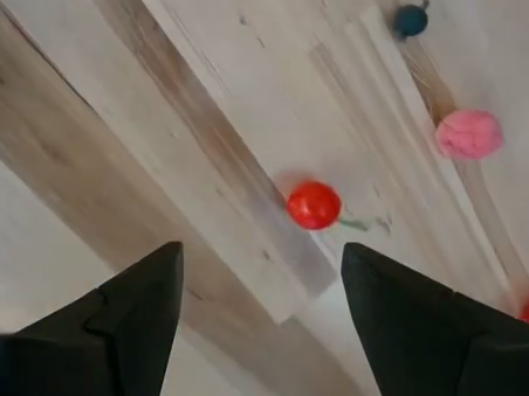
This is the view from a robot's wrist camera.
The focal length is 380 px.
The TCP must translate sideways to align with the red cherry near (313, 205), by 25 millimeters right.
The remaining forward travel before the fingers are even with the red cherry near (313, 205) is 69 millimeters.
